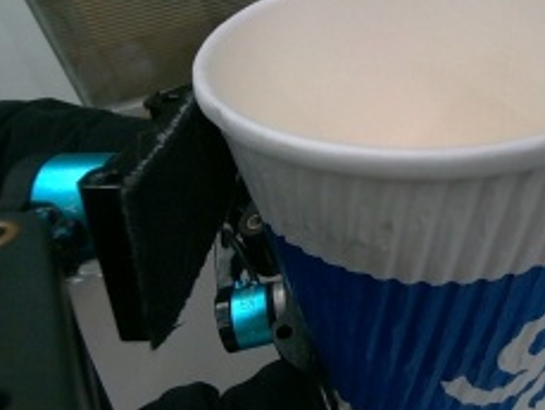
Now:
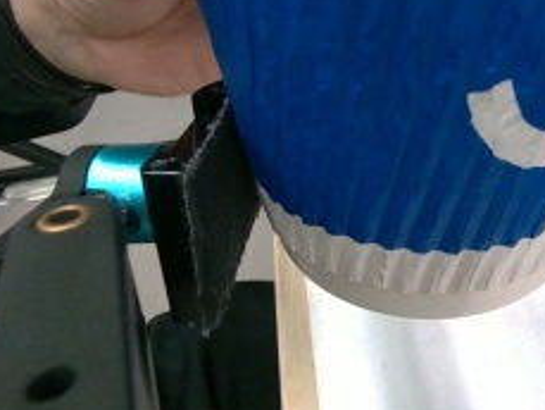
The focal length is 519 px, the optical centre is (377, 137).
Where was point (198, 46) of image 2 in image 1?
hidden
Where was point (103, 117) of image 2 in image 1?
hidden
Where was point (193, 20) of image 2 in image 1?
hidden
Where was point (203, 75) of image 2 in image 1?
hidden
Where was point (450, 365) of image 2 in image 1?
out of view
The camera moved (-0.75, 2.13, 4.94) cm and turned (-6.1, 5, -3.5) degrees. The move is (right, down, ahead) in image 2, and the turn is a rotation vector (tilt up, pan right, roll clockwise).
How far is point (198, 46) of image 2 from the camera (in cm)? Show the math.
Match in image 1: hidden, so can't triangulate
Depth by eye ≈ 17.6 cm
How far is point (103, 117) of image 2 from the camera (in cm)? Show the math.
Match in image 1: hidden, so can't triangulate
Depth by eye ≈ 170.2 cm
